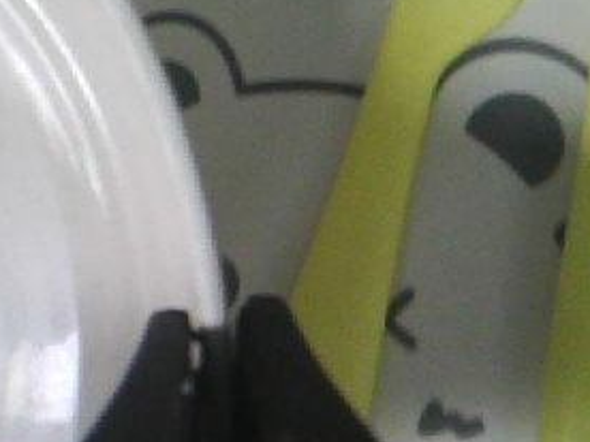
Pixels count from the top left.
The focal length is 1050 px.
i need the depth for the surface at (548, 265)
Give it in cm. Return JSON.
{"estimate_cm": 18.8}
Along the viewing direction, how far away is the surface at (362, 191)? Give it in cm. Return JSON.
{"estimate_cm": 19.4}
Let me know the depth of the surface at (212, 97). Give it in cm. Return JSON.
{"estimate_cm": 20.6}
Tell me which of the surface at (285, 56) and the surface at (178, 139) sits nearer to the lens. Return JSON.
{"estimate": "surface at (178, 139)"}
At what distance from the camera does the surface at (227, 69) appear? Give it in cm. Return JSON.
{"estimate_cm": 20.5}
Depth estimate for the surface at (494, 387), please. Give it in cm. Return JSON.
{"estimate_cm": 19.0}
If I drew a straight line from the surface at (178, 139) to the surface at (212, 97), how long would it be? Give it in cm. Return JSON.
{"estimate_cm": 6.5}
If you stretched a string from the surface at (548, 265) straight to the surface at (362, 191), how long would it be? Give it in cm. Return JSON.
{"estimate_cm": 3.4}
